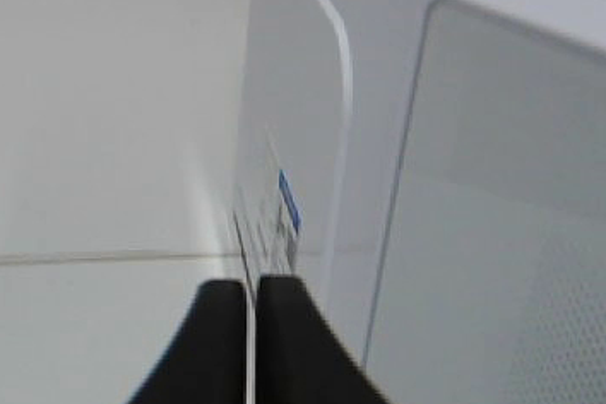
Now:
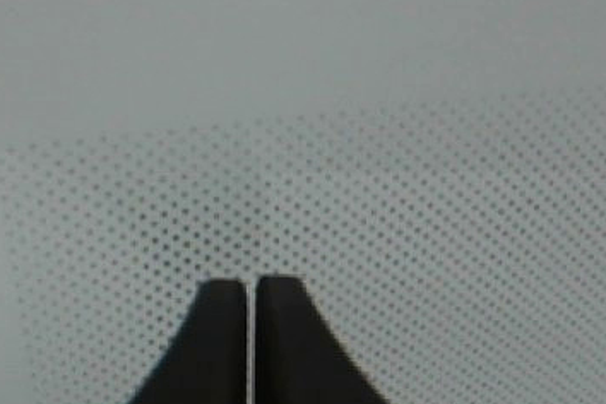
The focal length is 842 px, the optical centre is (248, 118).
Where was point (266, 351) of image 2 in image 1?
on the gripper
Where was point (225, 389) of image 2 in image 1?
on the gripper
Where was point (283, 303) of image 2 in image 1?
on the gripper
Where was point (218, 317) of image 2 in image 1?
on the gripper
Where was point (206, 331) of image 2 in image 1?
on the gripper
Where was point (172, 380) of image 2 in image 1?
on the gripper
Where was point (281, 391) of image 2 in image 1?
on the gripper
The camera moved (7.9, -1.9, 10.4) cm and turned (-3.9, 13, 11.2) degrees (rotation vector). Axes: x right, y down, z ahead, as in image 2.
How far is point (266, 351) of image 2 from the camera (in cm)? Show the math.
Match in image 1: it moves with the camera, so can't triangulate
Depth by eye ≈ 9.8 cm
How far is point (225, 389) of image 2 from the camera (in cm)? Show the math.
Match in image 1: it moves with the camera, so can't triangulate
Depth by eye ≈ 8.8 cm
